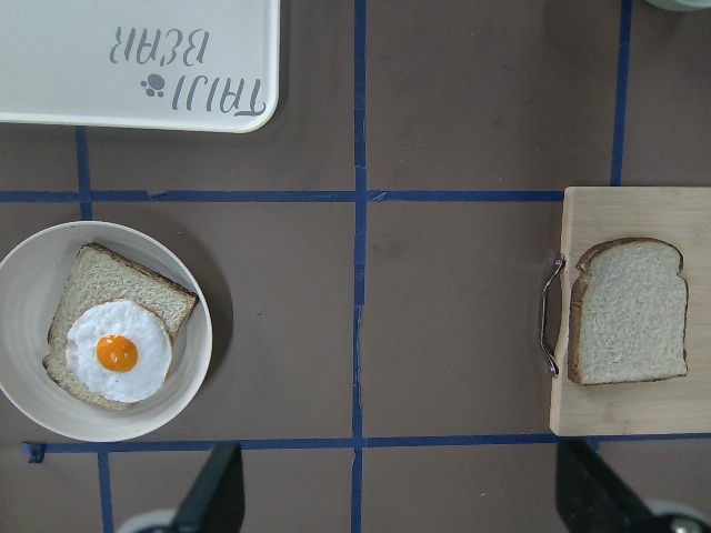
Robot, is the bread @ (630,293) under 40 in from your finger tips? Yes
